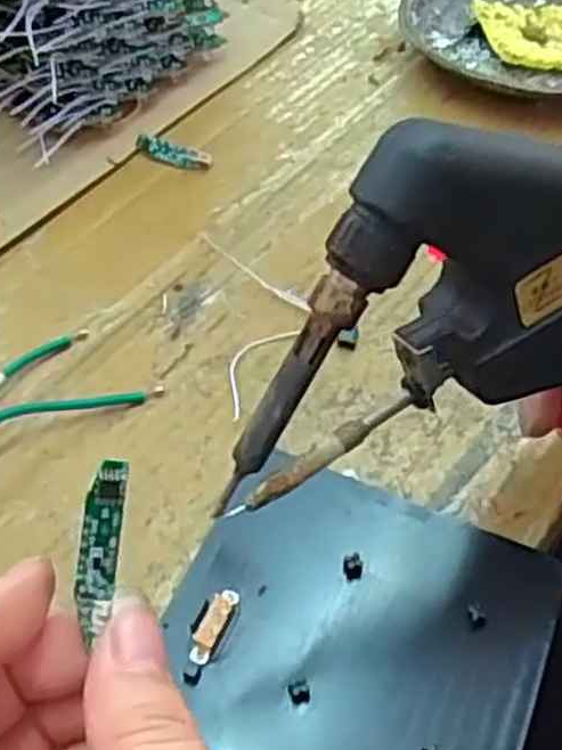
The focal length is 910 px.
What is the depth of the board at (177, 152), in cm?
44.9
